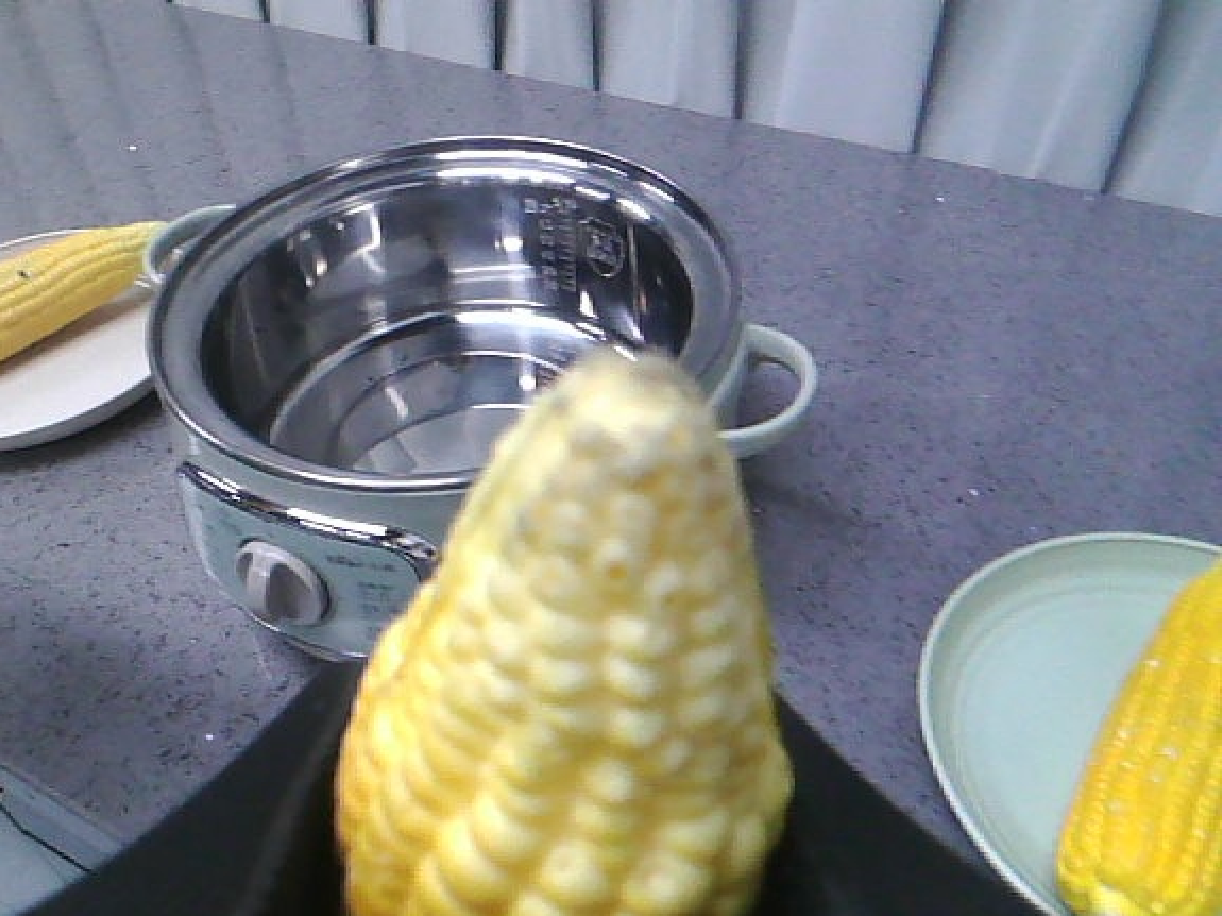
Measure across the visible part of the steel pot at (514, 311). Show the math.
Real size ≈ 24.0 cm
Opposite edges: (182, 482), (702, 215)
Size in pixels = √((702 - 182)² + (482 - 215)²) = 585 px
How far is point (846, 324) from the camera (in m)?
0.60
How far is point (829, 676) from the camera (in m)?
0.44
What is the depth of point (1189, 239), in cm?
63.4
